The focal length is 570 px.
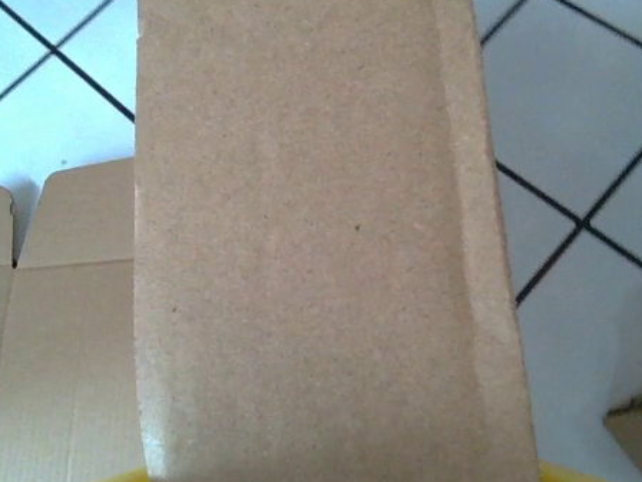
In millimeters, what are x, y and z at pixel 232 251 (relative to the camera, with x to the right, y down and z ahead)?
(-11, 1, 73)

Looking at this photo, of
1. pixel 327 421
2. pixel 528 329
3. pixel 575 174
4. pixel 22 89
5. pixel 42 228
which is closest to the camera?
pixel 327 421

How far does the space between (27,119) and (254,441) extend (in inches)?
12.79

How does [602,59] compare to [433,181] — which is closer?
[433,181]

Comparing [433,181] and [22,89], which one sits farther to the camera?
[22,89]

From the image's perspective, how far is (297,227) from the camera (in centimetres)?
7.3

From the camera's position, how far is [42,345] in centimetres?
27.8

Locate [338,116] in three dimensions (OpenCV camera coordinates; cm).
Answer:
(0.2, -1.6, 7.6)

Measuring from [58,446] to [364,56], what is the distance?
25.0 cm

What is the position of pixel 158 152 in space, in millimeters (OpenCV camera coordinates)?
(-23, -12, 80)

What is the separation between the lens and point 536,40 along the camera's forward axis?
301 mm

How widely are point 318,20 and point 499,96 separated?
23.4cm

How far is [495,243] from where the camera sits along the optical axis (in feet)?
0.221

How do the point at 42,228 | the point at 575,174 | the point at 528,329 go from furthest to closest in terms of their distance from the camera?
the point at 42,228 → the point at 575,174 → the point at 528,329

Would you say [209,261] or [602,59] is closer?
[209,261]

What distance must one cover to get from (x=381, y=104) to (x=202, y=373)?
42mm

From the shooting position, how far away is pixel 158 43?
85 millimetres

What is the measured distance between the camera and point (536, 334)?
0.246m

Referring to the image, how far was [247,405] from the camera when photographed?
0.067m

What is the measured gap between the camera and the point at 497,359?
0.064 metres

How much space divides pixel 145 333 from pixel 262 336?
0.016 meters

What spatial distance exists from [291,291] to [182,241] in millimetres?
16

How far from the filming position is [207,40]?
83mm
